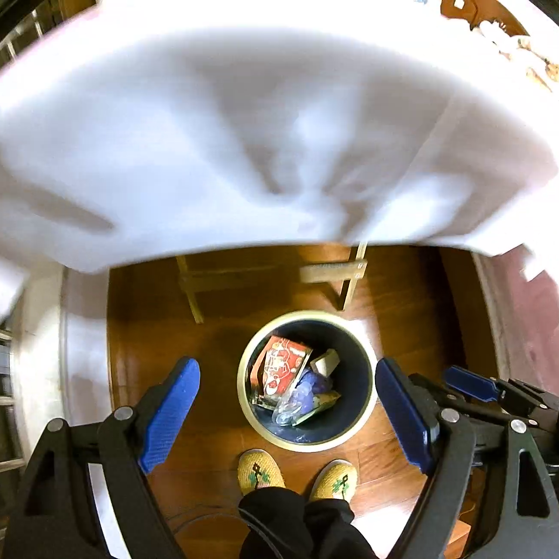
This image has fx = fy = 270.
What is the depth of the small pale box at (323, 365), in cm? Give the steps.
Real size ≈ 5.9 cm
Endpoints: (315, 372), (338, 355)
Apparent size = √((338 - 315)² + (372 - 355)²) = 29 px
Depth = focal length · real size / apparent size = 270 · 5.9 / 29 = 54.9 cm
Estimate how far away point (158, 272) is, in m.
0.675
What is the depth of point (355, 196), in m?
0.125
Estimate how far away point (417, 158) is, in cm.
9.6
